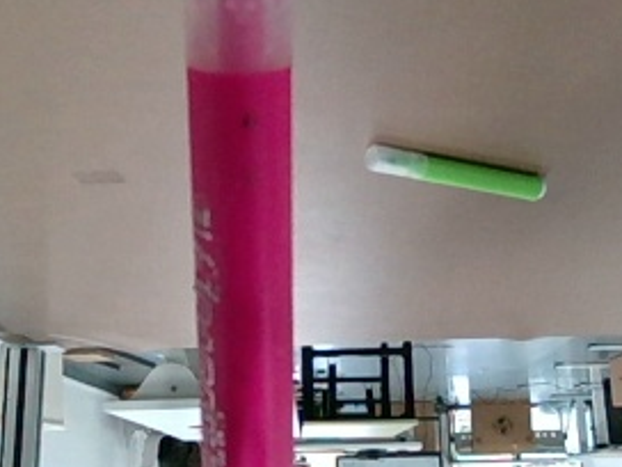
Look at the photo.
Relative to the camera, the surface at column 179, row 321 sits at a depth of one hundred four centimetres.
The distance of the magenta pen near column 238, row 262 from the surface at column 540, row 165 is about forty-six centimetres.
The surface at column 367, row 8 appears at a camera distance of thirty-seven centimetres.
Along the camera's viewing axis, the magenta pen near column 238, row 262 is twelve centimetres out.
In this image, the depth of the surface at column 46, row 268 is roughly seventy-nine centimetres.
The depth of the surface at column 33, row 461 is one hundred fifteen centimetres.
